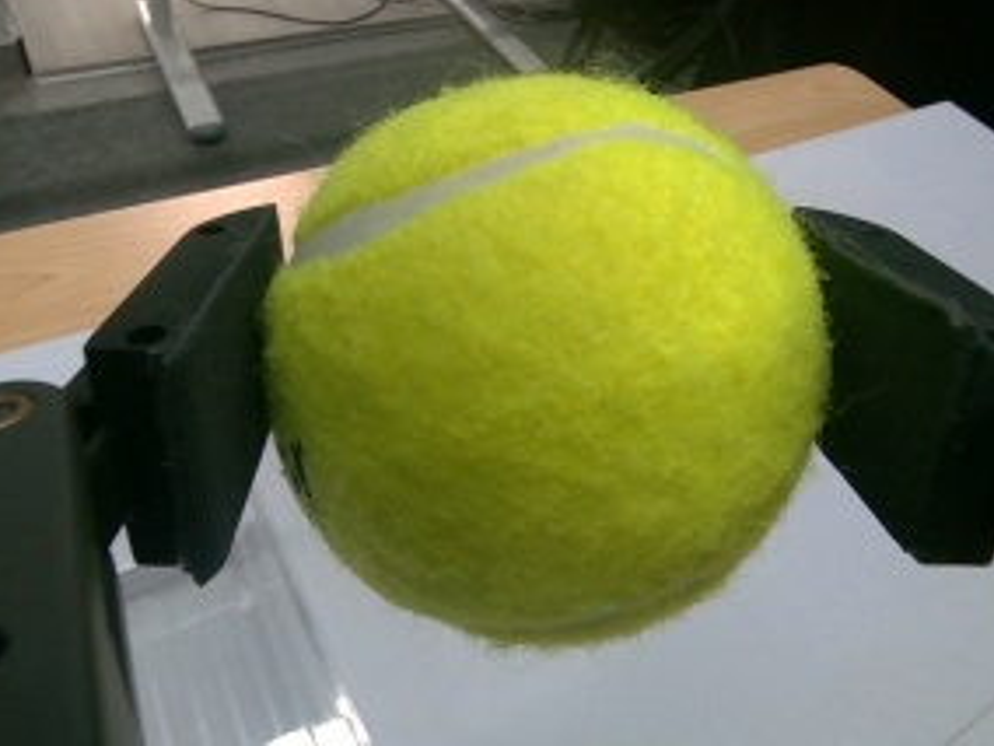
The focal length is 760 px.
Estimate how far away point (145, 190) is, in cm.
137.8
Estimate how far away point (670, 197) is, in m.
0.079
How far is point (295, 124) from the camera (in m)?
1.591
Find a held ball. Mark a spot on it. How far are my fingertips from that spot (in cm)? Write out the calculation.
Where the fingertips would meet: at (516, 292), depth ≈ 10.8 cm
Held ball: at (544, 351), depth ≈ 7.4 cm
Forward = object depth − fingertip depth = 7.4 − 10.8 = -3.4 cm
Right of the fingertips ≈ 0.1 cm
Down from the fingertips ≈ 0.7 cm
Straight-line distance = √(forward² + right² + down²) = √((-3.4)² + 0.1² + 0.7²) = 3.5 cm
